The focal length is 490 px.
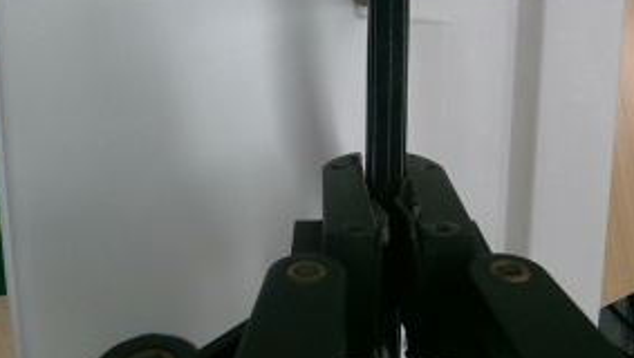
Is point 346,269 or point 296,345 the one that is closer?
point 296,345

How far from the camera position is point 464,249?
3.01 inches

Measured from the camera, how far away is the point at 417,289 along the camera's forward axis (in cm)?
7.8

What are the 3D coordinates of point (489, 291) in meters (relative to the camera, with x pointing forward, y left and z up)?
(0.067, -0.024, -0.016)

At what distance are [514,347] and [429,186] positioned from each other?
41 millimetres

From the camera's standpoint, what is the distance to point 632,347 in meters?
1.128

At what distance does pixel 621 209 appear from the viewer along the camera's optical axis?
0.331 m

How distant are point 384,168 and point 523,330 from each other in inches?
1.75

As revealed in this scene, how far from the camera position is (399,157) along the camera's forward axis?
0.097m

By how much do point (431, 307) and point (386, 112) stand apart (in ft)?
0.123

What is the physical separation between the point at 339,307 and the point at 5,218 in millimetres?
147

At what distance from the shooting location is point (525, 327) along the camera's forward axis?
6.0 cm

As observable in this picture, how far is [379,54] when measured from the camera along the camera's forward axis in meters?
0.092

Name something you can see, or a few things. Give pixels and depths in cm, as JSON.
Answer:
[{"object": "black handle", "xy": [386, 36], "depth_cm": 9.1}]

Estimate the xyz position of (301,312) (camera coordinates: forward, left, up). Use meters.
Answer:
(0.065, 0.002, -0.018)

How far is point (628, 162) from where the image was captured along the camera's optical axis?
1.075 ft
